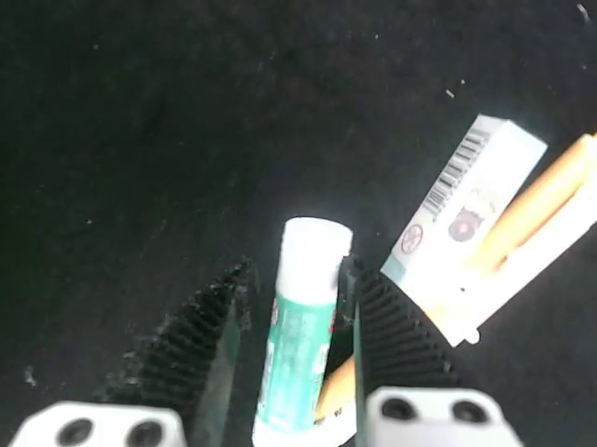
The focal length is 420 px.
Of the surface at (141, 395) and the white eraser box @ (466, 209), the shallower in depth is the surface at (141, 395).
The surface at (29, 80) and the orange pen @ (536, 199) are 15 centimeters apart.
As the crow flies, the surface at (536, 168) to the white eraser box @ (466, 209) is 3 centimeters.
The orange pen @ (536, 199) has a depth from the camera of 13 centimeters.
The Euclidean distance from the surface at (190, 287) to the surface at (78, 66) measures 7 centimeters.
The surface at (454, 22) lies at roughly 12 centimeters from the camera.
